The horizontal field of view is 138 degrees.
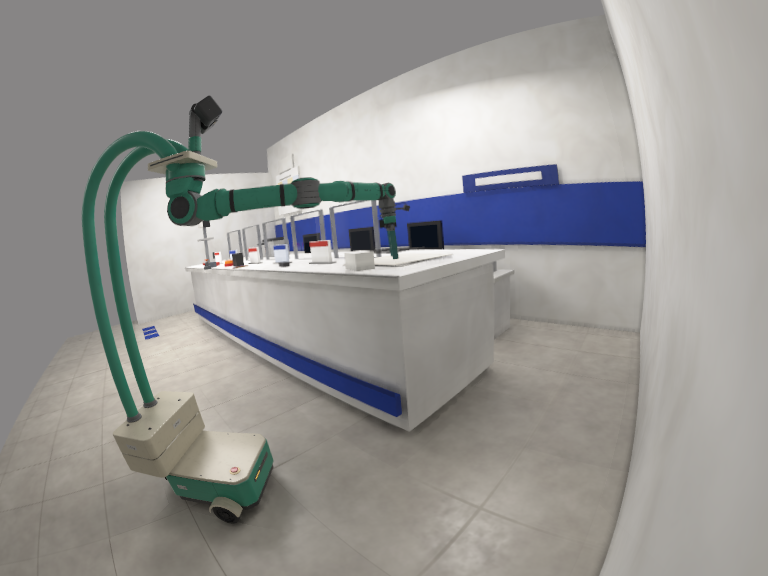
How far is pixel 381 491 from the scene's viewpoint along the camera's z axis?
118.5 centimetres

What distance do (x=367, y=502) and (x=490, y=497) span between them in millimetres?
511

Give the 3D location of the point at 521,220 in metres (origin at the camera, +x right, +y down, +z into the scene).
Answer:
(1.417, -0.695, 3.027)

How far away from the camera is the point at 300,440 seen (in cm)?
158.9

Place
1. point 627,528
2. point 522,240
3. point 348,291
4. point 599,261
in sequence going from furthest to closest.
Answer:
1. point 522,240
2. point 599,261
3. point 348,291
4. point 627,528

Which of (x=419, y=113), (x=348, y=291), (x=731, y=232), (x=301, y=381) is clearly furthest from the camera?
(x=419, y=113)

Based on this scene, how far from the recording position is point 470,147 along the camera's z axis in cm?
325.4

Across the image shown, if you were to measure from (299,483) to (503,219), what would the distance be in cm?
301.4

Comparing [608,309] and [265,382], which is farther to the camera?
[608,309]

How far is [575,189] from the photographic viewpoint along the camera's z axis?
8.397 feet

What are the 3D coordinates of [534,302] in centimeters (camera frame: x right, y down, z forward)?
(159.7, 15.4, 312.4)

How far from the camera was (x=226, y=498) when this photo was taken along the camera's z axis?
0.975 meters

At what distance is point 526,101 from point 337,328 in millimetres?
2902

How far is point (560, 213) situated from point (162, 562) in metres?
3.734

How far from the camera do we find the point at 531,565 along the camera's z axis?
69.3 cm

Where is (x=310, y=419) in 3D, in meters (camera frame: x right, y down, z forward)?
(-0.450, 0.805, 1.803)

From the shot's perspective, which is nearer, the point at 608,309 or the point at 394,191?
the point at 394,191

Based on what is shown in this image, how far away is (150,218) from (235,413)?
474.3 cm

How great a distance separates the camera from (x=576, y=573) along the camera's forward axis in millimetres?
599

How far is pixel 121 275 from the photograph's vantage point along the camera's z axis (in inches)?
41.82

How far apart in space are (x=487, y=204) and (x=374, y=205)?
168.0 centimetres

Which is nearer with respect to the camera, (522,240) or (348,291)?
(348,291)

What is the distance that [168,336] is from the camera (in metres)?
3.738
